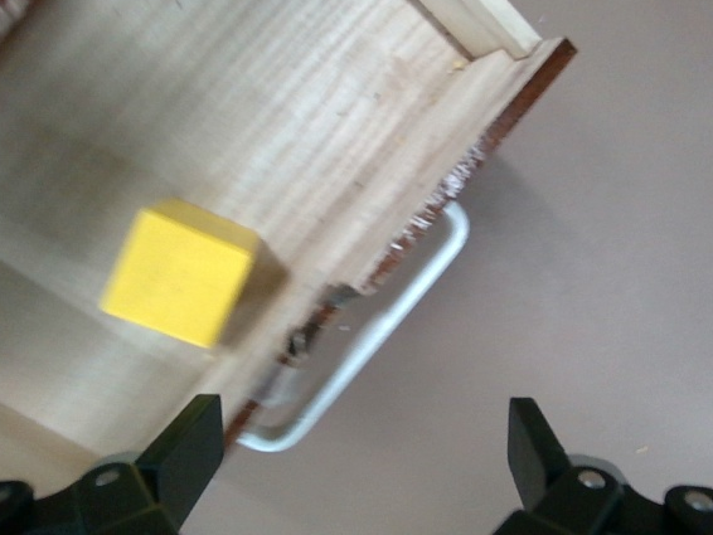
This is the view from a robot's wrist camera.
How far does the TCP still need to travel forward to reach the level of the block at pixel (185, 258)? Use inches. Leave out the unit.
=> 1.9
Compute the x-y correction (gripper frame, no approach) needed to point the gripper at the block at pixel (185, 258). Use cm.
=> 7.9 left, then 5.0 up
